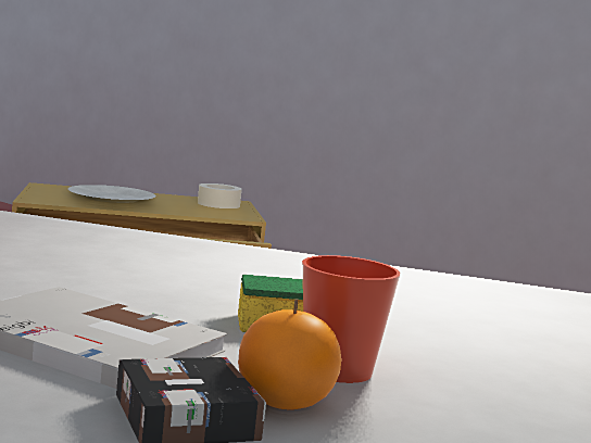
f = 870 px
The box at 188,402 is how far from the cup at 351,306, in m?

0.169 meters.

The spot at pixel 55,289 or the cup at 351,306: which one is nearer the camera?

The cup at 351,306.

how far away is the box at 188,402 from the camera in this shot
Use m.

0.531 meters.

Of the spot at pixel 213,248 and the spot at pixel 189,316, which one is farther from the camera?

The spot at pixel 213,248.

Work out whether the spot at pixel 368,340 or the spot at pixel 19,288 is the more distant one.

The spot at pixel 19,288.

